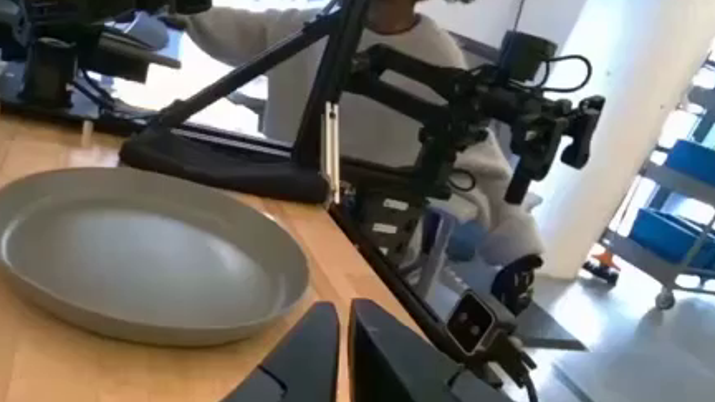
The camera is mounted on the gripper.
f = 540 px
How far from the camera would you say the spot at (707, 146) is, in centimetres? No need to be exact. Roughly 400 cm.
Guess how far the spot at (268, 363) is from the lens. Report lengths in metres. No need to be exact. Close to 0.07 m.
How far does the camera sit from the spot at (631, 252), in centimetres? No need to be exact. The depth is 418 cm.
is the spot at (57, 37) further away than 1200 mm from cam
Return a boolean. false
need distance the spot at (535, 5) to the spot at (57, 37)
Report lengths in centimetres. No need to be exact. ~352 cm
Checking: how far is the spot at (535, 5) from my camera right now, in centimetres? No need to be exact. I'd estimate 364 cm.
